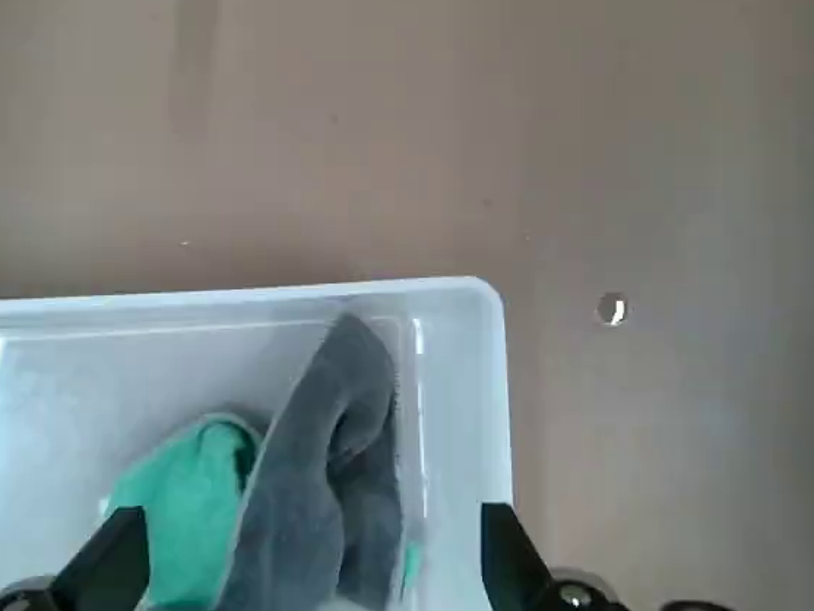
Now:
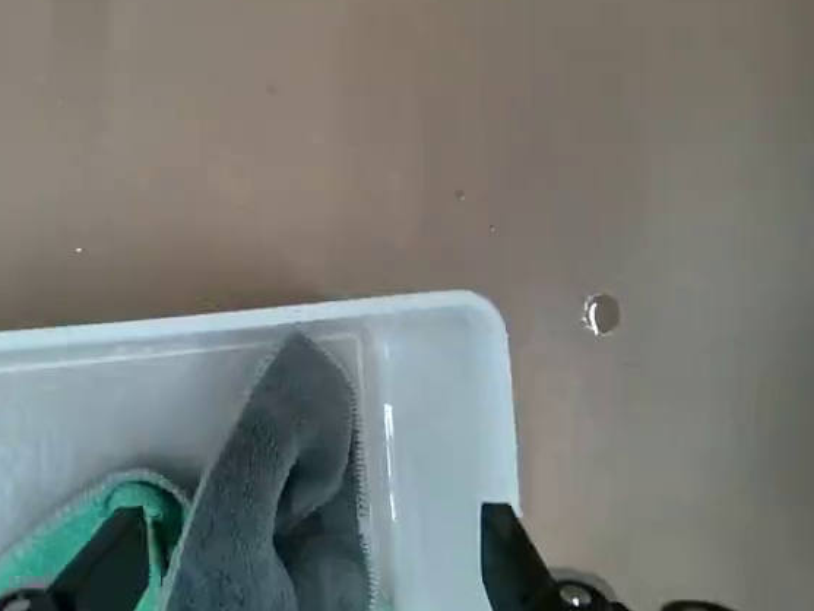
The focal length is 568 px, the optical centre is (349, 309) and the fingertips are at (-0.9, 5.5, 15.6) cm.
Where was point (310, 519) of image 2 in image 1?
[355, 461]
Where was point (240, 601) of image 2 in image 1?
[299, 512]
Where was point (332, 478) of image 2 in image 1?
[373, 427]
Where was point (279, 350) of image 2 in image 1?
[335, 324]
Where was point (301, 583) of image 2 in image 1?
[347, 508]
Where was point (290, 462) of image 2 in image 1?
[340, 409]
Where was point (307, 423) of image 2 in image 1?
[355, 381]
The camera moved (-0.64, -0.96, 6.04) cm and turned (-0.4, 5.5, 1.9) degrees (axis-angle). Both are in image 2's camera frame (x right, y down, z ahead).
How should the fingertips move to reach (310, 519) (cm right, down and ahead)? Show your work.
Match in image 1: (355, 461)
Lens distortion: small
Corrected for the turn = (355, 461) rotated by (0.4, -5.5, -1.9) degrees = (305, 458)
Shift in y = 458 − 519 = -61 px
Pixels from centre = 458 − 309 = 149 px
Depth = (focal length × move down − pixels from centre × move ahead) ÷ shift = (568 × (-0.96) − 149 × 6.04) ÷ (-61) = (-545.28 − 899.96) ÷ (-61) = -1445.24 ÷ (-61) = 23.7 cm
Right of the camera = (x − centre x) × depth ÷ focal length = (310 − 349) × 23.7 ÷ 568 = -1.6 cm
Down from the camera = (y − centre y) × depth ÷ focal length = (519 − 309) × 23.7 ÷ 568 = 8.8 cm
From the fingertips = (right, down, depth) − fingertips = (-1.6, 8.8, 23.7) − (-0.9, 5.5, 15.6) = (-0.7, 3.3, 8.1) cm
Between the fingers? no
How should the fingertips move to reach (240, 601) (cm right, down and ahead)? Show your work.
Match in image 1: (299, 512)
Lens distortion: small
Corrected for the turn = (299, 512) rotated by (0.4, -5.5, -1.9) degrees = (250, 513)
Shift in y = 513 − 601 = -88 px
Pixels from centre = 513 − 309 = 204 px
Depth = (focal length × move down − pixels from centre × move ahead) ÷ shift = (568 × (-0.96) − 204 × 6.04) ÷ (-88) = (-545.28 − 1232.16) ÷ (-88) = -1777.44 ÷ (-88) = 20.2 cm
Right of the camera = (x − centre x) × depth ÷ focal length = (240 − 349) × 20.2 ÷ 568 = -3.9 cm
Down from the camera = (y − centre y) × depth ÷ focal length = (601 − 309) × 20.2 ÷ 568 = 10.4 cm
From the fingertips = (right, down, depth) − fingertips = (-3.9, 10.4, 20.2) − (-0.9, 5.5, 15.6) = (-3.0, 4.9, 4.6) cm
Between the fingers? no
